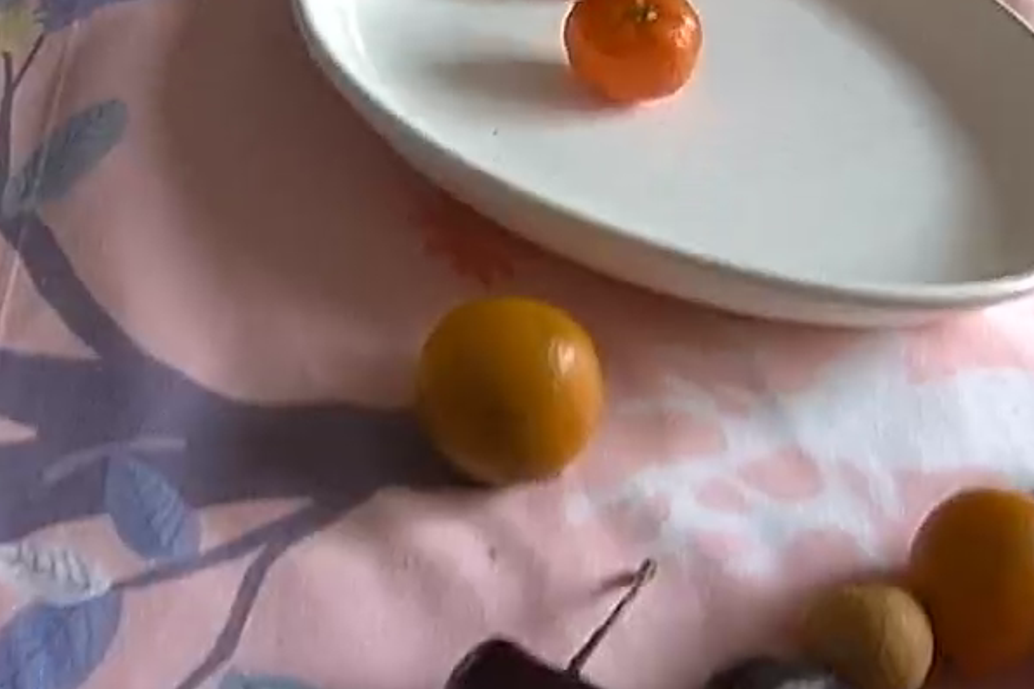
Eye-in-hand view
Question: What's the camera depth reading for the orange fruit near <989, 559> in cm? Number only.
Answer: 17.6

Question: How much is the width of the smooth yellow-orange fruit near <507, 372> in cm? Number only.
Answer: 3.5

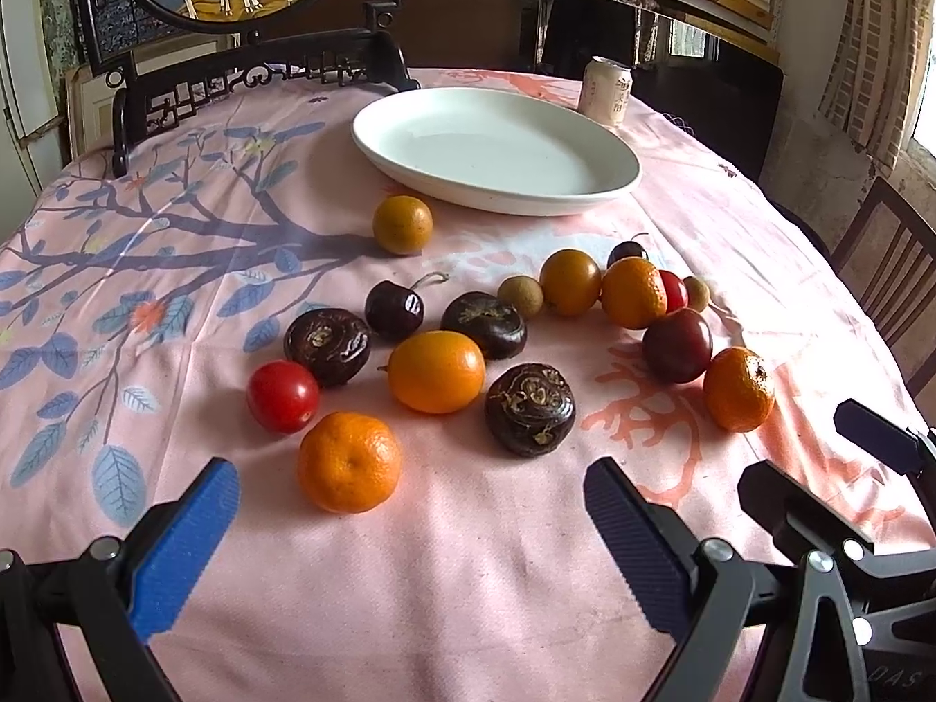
Question: What's the camera depth reading for the red tomato near <280, 394> in cm? Number only.
Answer: 16.3

Question: How much is the width of the small orange near <349, 460> in cm? Number only.
Answer: 3.7

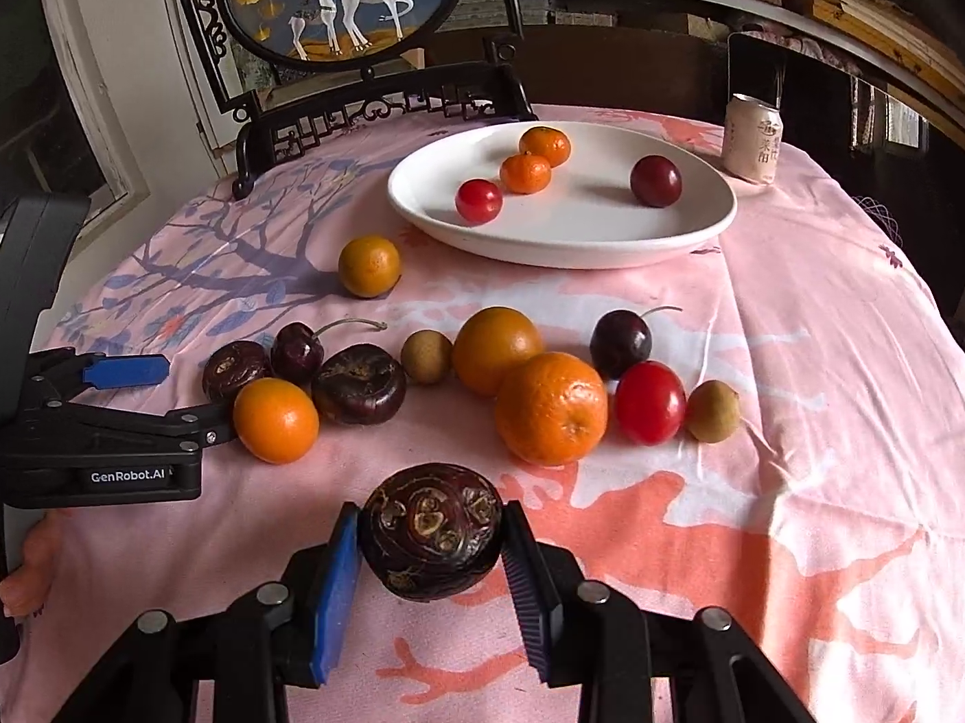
Question: What's the camera depth reading for the white plate near <587, 220> in cm? Number only.
Answer: 25.3

Question: How much is the width of the bigger smooth orange fruit near <552, 400> in cm? Number only.
Answer: 3.9

